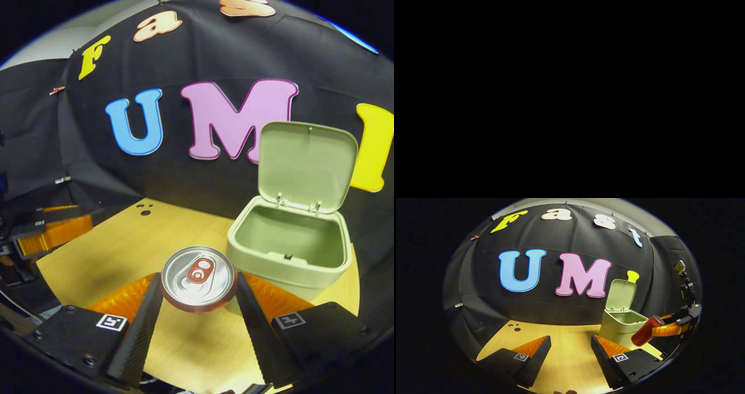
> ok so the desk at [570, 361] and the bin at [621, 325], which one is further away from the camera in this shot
desk
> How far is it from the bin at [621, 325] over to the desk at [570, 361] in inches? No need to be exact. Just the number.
12
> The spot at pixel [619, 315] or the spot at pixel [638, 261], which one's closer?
spot at pixel [619, 315]
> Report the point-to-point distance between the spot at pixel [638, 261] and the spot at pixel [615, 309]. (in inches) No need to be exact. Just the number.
24
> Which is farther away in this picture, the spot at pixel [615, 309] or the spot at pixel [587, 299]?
spot at pixel [587, 299]
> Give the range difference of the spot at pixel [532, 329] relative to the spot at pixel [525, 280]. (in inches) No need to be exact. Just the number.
4
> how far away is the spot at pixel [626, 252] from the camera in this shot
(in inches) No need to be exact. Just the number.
20
